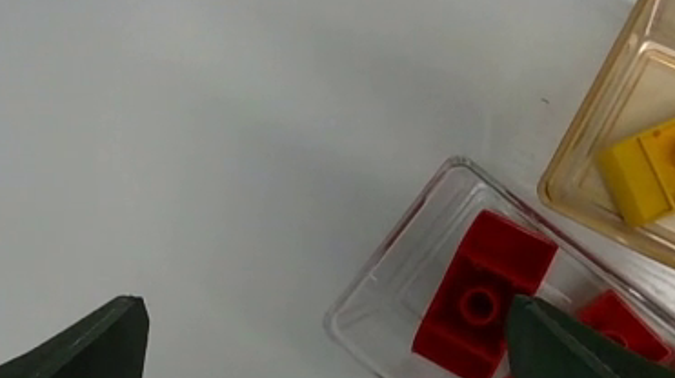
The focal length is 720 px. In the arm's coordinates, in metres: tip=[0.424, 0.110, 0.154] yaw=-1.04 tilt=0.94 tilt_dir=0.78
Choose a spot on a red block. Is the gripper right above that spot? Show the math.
Red block: pixel (501, 260)
Where the gripper would land: (434, 280)
Gap right in the picture ≈ 0.024 m
Gap up in the picture ≈ 0.008 m
Picture right, in the arm's axes = (cos(yaw), sin(yaw)) = (cos(-1.04), sin(-1.04)) = (0.506, -0.862)
Picture up, in the arm's axes = (-sin(yaw), cos(yaw)) = (0.862, 0.506)
Move = gap right × picture right + gap up × picture up = 0.024 × (0.506, -0.862) + 0.008 × (0.862, 0.506) = (0.019, -0.017) m
New position = tip + move = (0.424, 0.110) + (0.019, -0.017) = (0.443, 0.093) m
Length of the move = √(0.019² + (-0.017)²) = 0.025 m
Lined up (within 0.02 m)? 0.025 ≥ 0.02, so no
